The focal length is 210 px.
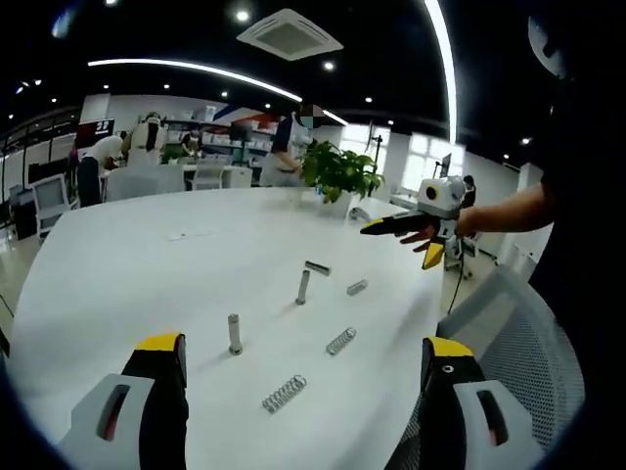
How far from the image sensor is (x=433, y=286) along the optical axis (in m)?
0.449

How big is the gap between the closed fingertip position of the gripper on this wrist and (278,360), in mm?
133

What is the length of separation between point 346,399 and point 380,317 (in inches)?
6.72

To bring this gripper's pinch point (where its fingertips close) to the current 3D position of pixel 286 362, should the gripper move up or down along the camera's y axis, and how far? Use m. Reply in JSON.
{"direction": "down", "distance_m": 0.082}

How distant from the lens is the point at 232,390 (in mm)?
162

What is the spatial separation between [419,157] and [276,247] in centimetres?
505.8

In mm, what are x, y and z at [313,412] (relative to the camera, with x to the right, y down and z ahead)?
(4, 169, 155)

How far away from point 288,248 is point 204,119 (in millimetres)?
5179

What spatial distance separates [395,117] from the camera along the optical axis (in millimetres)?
3989

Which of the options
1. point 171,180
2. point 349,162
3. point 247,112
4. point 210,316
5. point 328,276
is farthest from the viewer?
point 247,112

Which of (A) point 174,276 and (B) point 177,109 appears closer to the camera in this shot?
(A) point 174,276

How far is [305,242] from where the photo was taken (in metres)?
0.578

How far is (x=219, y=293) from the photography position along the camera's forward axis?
0.307 metres

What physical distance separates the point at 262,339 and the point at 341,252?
36.3cm

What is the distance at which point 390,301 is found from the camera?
1.214ft

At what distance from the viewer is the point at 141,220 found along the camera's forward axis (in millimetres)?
507

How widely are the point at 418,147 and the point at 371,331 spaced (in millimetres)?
5401

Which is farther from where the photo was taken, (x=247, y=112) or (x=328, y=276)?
(x=247, y=112)

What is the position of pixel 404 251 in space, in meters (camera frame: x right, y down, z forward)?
(0.325, 0.029, 0.658)

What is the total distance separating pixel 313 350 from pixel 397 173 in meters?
5.348

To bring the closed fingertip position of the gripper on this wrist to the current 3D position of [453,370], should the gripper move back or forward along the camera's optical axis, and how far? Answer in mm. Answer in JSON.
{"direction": "back", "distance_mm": 55}

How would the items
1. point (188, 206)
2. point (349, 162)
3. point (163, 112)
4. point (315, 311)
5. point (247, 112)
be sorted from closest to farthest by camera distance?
point (315, 311), point (188, 206), point (349, 162), point (163, 112), point (247, 112)

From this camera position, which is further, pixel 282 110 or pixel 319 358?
pixel 282 110

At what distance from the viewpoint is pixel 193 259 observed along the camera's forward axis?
377mm

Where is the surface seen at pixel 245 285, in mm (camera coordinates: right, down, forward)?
(-112, 74, 342)

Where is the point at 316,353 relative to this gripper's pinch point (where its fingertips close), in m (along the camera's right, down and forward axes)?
(0.005, 0.080, 0.117)

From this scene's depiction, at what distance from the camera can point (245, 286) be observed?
340 mm
